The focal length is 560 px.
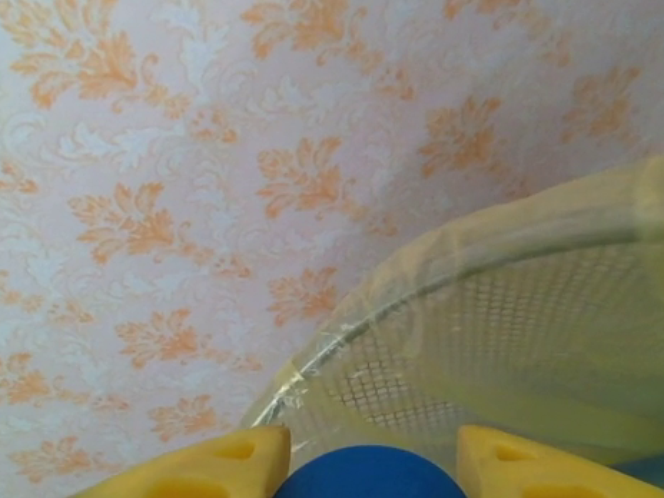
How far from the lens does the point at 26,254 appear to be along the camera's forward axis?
0.297 meters

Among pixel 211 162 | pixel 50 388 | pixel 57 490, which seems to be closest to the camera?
pixel 211 162

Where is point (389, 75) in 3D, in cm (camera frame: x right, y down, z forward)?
(3.0, -8.8, 28.1)

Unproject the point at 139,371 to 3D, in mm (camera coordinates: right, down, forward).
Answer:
(-126, 80, 380)

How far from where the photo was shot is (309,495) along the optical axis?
7.7cm

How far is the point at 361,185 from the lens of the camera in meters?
0.323

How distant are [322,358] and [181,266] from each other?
19.6 cm

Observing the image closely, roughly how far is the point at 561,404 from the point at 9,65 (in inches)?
9.73

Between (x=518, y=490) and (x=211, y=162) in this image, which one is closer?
(x=518, y=490)

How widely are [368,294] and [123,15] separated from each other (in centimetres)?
16.6

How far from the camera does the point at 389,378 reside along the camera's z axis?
156 millimetres

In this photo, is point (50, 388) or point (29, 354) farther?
point (50, 388)

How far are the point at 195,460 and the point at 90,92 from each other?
21.5 centimetres

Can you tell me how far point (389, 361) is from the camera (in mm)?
152

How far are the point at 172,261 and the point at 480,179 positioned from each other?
0.623 ft

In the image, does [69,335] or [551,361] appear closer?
[551,361]

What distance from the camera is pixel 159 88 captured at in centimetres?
25.6

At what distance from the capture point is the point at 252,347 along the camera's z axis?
0.394 m

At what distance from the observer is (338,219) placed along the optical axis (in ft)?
1.102

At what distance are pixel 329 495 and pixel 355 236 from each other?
27.6cm

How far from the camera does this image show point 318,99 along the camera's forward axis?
0.917 feet

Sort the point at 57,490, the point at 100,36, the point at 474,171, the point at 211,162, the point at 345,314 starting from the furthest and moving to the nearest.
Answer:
1. the point at 57,490
2. the point at 474,171
3. the point at 211,162
4. the point at 100,36
5. the point at 345,314

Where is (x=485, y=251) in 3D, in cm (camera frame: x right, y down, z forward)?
(3.4, 0.0, 12.3)
